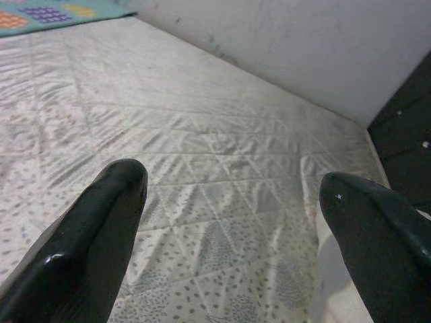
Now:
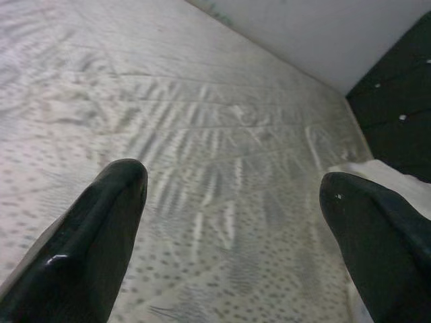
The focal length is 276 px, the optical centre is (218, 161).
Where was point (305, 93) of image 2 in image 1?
[311, 123]
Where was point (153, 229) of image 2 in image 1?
hidden
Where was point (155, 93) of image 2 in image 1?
[113, 120]
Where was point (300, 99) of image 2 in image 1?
[302, 130]
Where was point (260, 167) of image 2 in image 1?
[216, 196]
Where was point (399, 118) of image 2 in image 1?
[422, 146]
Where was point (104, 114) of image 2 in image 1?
[44, 137]
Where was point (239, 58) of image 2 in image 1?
[235, 91]
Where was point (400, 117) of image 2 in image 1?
[423, 144]
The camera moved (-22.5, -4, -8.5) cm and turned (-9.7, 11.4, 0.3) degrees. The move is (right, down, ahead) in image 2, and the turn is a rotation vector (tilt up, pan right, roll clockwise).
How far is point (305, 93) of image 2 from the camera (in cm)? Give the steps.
In image 1: (311, 123)
Lens distortion: small
Corrected for the turn = (311, 123) rotated by (9.7, -11.4, -0.3) degrees = (255, 76)
Shift in x = 255 - 305 = -50 px
Pixels from centre = 255 - 218 = 37 px
Depth = (focal length * move right - pixels from centre * move ahead) / shift = (276 * (-22.5) - 37 * (-8.5)) / (-50) = (-6210 - (-314.5)) / (-50) = -5895.5 / (-50) = 117.9 cm
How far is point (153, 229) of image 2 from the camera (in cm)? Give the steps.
In image 1: hidden, so can't triangulate
Depth ~ 43.0 cm
